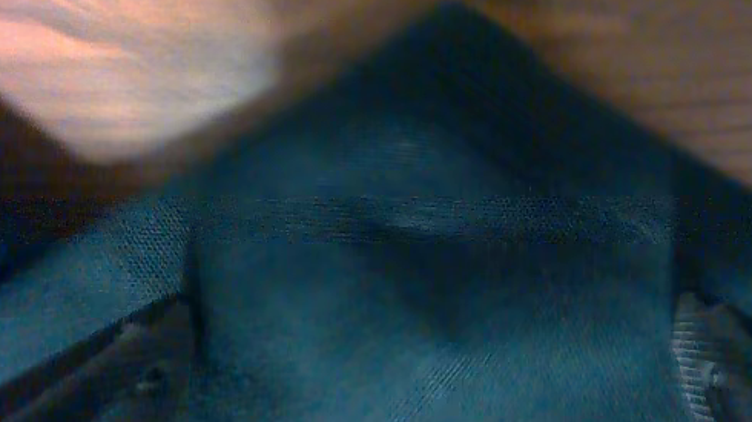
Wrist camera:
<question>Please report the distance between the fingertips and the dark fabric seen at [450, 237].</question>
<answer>roughly 2 centimetres</answer>
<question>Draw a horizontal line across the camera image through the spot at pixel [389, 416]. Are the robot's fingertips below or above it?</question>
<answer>above</answer>
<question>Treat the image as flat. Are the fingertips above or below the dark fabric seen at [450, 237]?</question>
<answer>below</answer>
